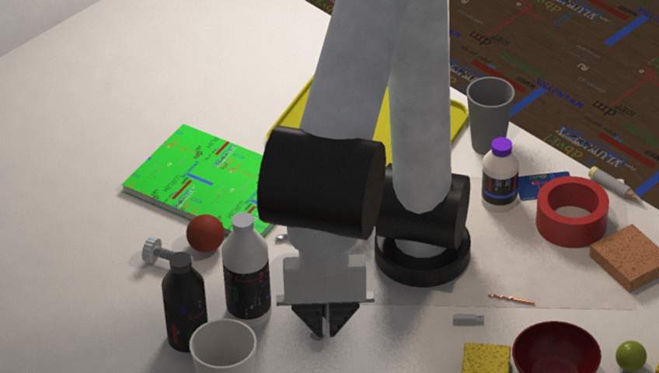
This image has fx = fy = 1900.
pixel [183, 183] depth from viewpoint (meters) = 2.88
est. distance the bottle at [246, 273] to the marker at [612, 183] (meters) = 0.61
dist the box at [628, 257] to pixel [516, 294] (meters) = 0.17
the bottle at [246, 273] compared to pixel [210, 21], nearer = bottle at [246, 273]
